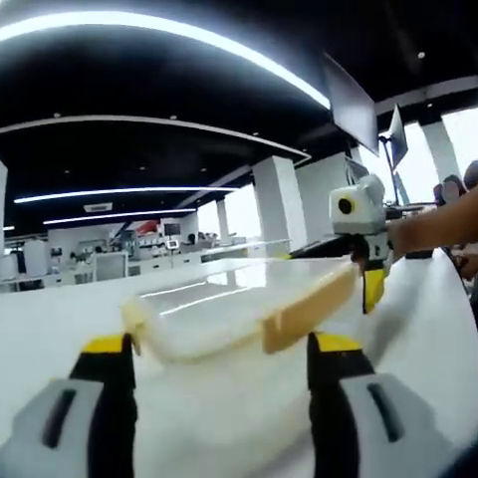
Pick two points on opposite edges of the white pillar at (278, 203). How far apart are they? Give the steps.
Actual size ≈ 103.4 cm
Edges: (258, 207), (301, 200)
Size in pixels = sqrt((301 - 258)^2 + (207 - 200)^2) = 44 px
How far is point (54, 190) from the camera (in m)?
3.614
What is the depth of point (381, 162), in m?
3.282
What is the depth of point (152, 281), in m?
0.768
